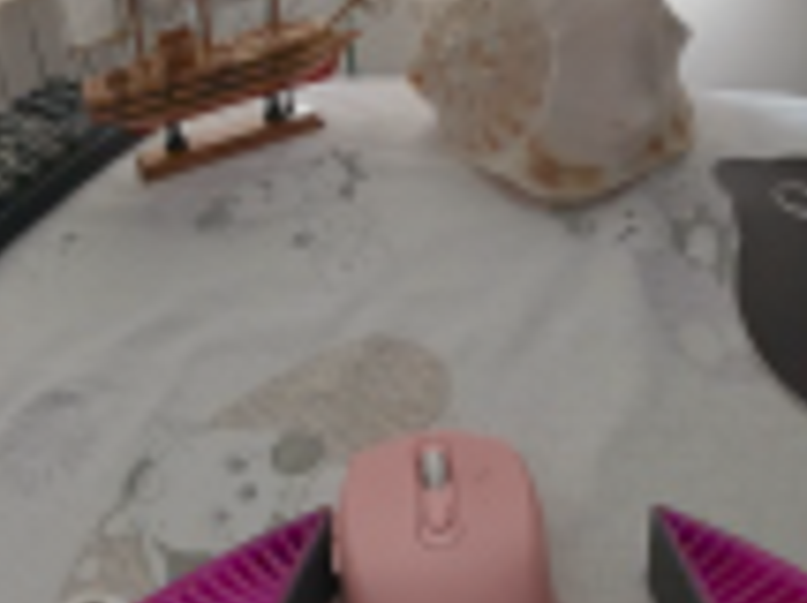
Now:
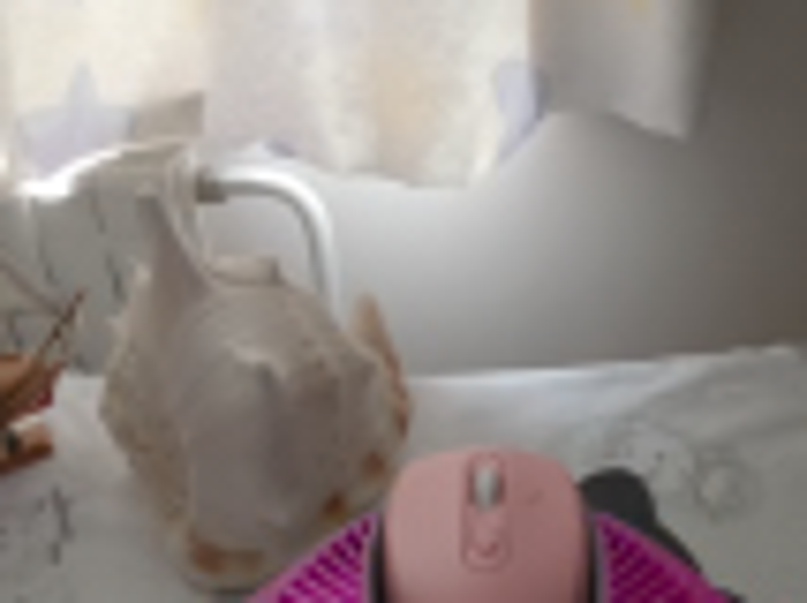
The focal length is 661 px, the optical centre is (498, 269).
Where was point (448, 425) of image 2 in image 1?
[727, 117]
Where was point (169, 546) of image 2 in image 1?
[498, 168]
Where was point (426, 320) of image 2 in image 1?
hidden
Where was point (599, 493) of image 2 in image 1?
out of view
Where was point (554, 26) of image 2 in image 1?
out of view
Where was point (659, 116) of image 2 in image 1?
out of view
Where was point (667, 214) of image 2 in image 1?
out of view
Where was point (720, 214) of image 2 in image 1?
out of view
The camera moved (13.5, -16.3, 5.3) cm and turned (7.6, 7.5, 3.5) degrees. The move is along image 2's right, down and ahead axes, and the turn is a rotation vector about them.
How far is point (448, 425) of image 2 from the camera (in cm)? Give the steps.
In image 1: (727, 117)
Lens distortion: too large to triangulate
Estimated depth ≈ 43.7 cm
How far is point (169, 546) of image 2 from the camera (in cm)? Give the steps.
In image 1: (498, 168)
Lens distortion: too large to triangulate
Estimated depth ≈ 32.3 cm
